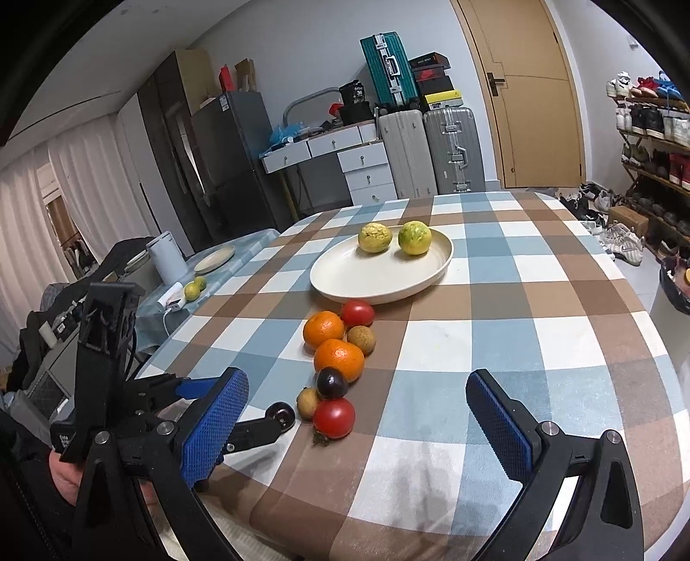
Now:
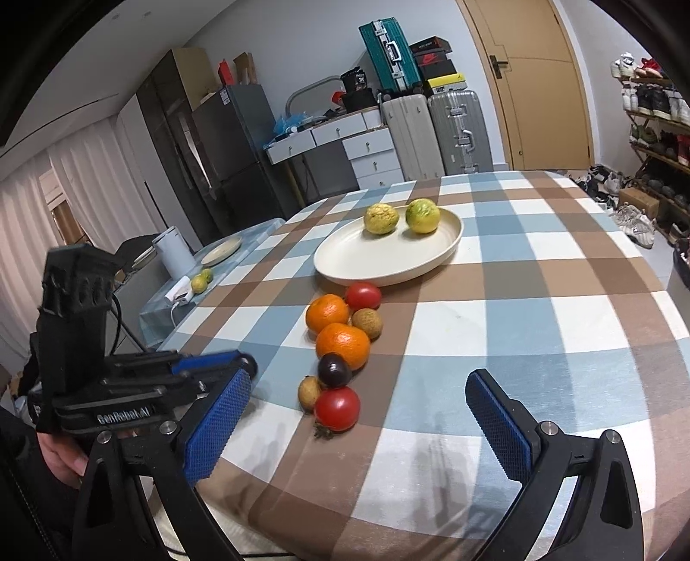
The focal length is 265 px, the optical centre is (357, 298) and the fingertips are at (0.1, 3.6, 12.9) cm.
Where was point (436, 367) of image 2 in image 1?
[425, 381]
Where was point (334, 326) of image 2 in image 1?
[331, 342]
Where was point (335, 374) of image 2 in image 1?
[333, 387]
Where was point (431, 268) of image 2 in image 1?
[422, 288]
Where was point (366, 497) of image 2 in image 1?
[361, 498]
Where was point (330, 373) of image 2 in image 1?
[328, 385]
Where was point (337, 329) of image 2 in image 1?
[335, 344]
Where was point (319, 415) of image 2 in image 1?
[317, 424]
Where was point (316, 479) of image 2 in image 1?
[314, 482]
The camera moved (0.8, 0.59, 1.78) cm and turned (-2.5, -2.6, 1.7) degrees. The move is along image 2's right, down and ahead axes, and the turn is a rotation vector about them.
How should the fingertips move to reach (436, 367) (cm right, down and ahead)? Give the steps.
In image 1: (425, 381)
Lens distortion: small
Without the rotation = (425, 381) rotated by (2.5, 2.6, -1.7) degrees = (439, 367)
Disparity in x = 439 - 436 = 3 px, too small to triangulate
Depth by eye ≈ 19.9 cm
Right of the camera ≈ 6.3 cm
Down from the camera ≈ 5.5 cm
Offset = (right, down, depth) - fingertips = (6.3, 5.5, 19.9) - (0.1, 3.6, 12.9) = (6.2, 1.9, 7.0) cm
Would closing now pinch that exact spot? no
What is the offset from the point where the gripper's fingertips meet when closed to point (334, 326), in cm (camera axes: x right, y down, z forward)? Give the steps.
In image 1: (331, 342)
Lens distortion: too large to triangulate
Depth by eye ≈ 21.2 cm
Right of the camera = (x - centre x) · depth / focal length = (334 - 357) · 21.2 / 265 = -1.8 cm
Down from the camera = (y - centre y) · depth / focal length = (326 - 298) · 21.2 / 265 = 2.2 cm
Offset = (right, down, depth) - fingertips = (-1.8, 2.2, 21.2) - (0.1, 3.6, 12.9) = (-1.9, -1.4, 8.3) cm
Would closing now pinch that exact spot? no
